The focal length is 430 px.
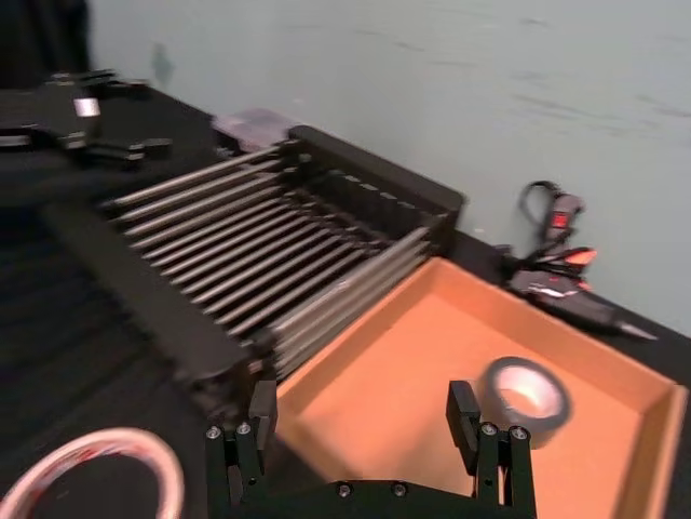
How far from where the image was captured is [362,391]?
1.017 feet

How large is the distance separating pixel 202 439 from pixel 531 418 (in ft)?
0.702

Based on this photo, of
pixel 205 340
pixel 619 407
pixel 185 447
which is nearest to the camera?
pixel 205 340

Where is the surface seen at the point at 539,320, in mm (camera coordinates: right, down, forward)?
(153, 44, 339)

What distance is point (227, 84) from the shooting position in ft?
2.177

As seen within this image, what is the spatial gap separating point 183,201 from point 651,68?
1.331 ft

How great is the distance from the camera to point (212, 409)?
281 mm

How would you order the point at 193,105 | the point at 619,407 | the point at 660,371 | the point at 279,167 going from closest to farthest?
the point at 619,407 → the point at 660,371 → the point at 279,167 → the point at 193,105

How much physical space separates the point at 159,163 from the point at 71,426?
381 mm

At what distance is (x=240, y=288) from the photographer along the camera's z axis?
382 millimetres

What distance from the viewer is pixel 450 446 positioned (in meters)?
0.283

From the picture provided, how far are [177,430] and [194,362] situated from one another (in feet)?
0.305

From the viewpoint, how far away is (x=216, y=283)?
1.247ft

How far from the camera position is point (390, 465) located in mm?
270

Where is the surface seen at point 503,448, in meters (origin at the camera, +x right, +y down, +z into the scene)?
(0.056, 0.066, 0.152)

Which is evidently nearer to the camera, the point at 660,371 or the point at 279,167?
the point at 660,371

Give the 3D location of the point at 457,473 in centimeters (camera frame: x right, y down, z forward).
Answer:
(6.9, 13.2, 26.9)

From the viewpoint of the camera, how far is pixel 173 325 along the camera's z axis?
0.232m

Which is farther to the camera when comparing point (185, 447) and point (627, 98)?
point (627, 98)

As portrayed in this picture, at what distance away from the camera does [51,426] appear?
271mm

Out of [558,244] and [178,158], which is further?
[178,158]

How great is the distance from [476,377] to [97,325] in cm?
30.3

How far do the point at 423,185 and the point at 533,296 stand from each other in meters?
0.144
